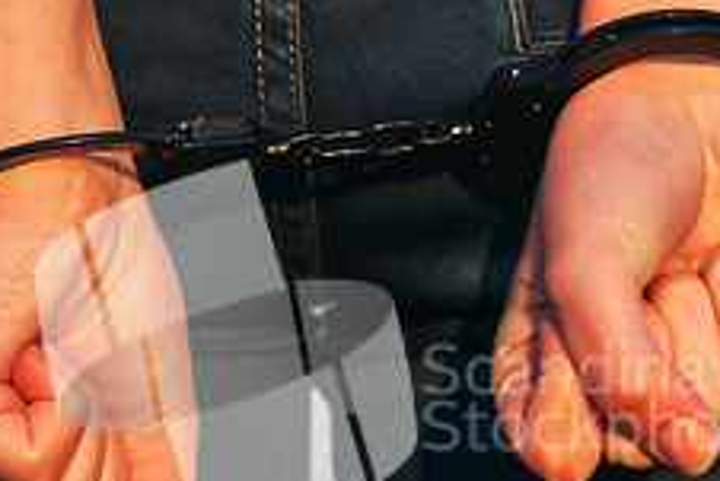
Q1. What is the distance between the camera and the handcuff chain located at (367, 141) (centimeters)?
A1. 53.3

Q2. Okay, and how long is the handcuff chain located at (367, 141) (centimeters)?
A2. 5.2

